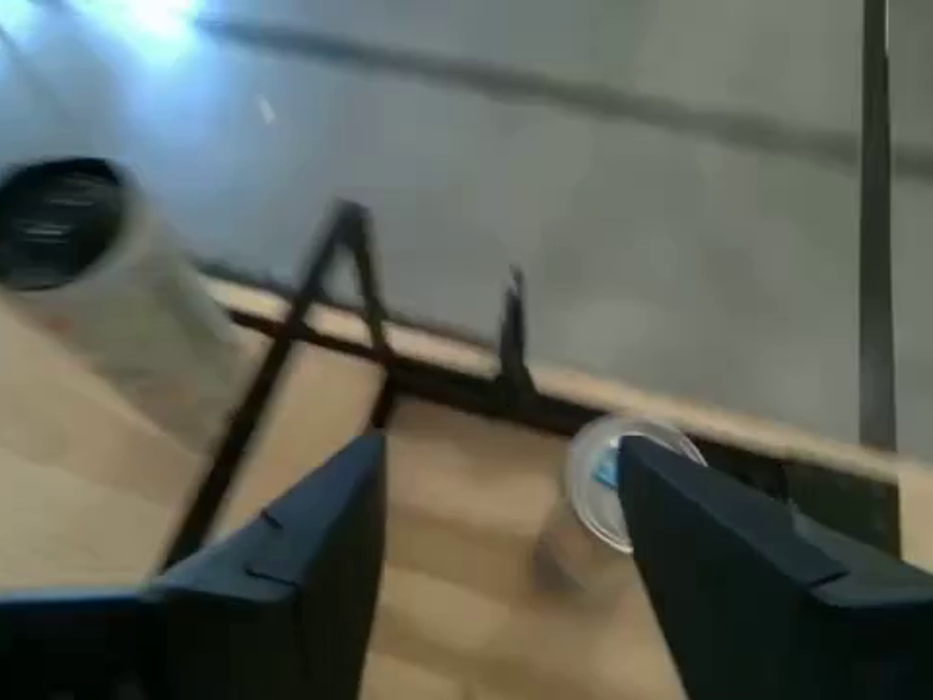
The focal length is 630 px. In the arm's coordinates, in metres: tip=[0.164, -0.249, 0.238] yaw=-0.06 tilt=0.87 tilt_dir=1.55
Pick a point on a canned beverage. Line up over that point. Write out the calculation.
Canned beverage: at (72, 249)
Where the gripper would land: (498, 625)
Gap right in the picture ≈ -0.139 m
Gap up in the picture ≈ 0.089 m
Picture right, in the arm's axes = (cos(yaw), sin(yaw)) = (cos(-0.06), sin(-0.06)) = (0.998, -0.060)
Picture up, in the arm's axes = (-sin(yaw), cos(yaw)) = (0.060, 0.998)
Move = gap right × picture right + gap up × picture up = -0.139 × (0.998, -0.060) + 0.089 × (0.060, 0.998) = (-0.133, 0.097) m
New position = tip + move = (0.164, -0.249) + (-0.133, 0.097) = (0.031, -0.152) m
Distance to move = √((-0.133)² + 0.097²) = 0.165 m
Already lined up (within 0.02 m)? 0.165 ≥ 0.02, so no
